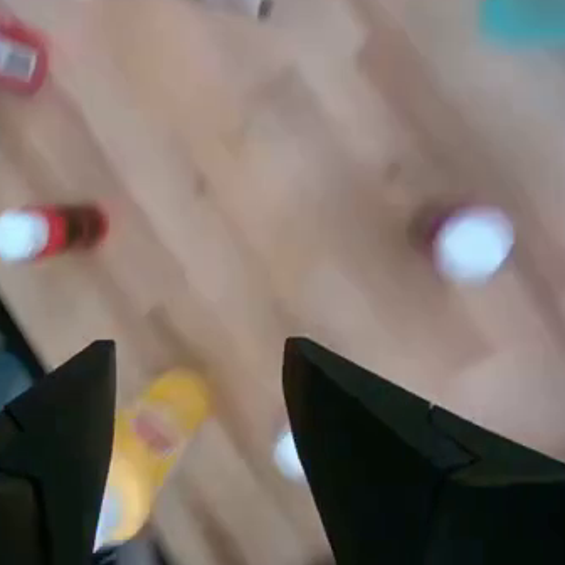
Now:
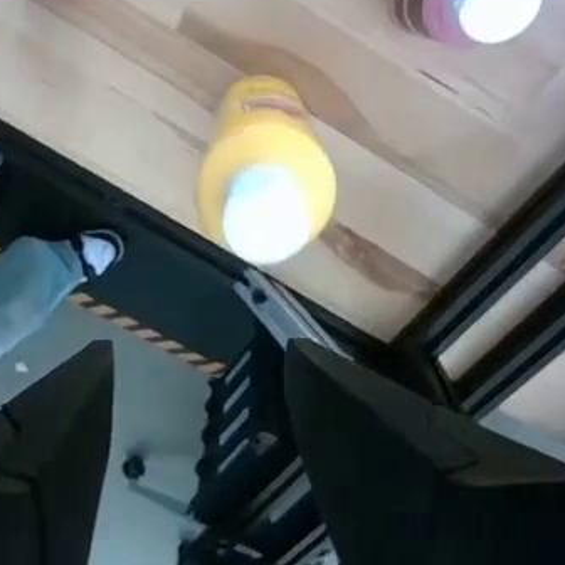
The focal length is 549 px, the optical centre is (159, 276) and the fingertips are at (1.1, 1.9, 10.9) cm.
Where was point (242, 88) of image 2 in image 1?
[163, 384]
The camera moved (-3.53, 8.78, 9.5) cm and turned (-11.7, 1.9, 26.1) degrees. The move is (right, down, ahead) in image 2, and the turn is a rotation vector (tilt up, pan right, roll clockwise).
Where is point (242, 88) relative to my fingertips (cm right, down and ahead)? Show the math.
Same point in image 1: (163, 384)
Lens distortion: small
With the camera's turn undone = (163, 384) rotated by (11.7, -1.9, -26.1) degrees = (167, 266)
Shift in y = 266 − 88 = 178 px
Pixels from centre = 266 − 276 = -10 px
Depth = (focal length × move down − pixels from centre × move ahead) ÷ shift = (549 × 8.78 − (-10) × 9.5) ÷ 178 = (4820.22 − (-95)) ÷ 178 = 4915.22 ÷ 178 = 27.6 cm
Right of the camera = (x − centre x) × depth ÷ focal length = (242 − 159) × 27.6 ÷ 549 = 4.2 cm
Down from the camera = (y − centre y) × depth ÷ focal length = (88 − 276) × 27.6 ÷ 549 = -9.5 cm
From the fingertips = (right, down, depth) − fingertips = (4.2, -9.5, 27.6) − (1.1, 1.9, 10.9) = (3.1, -11.4, 16.7) cm
Between the fingers? no
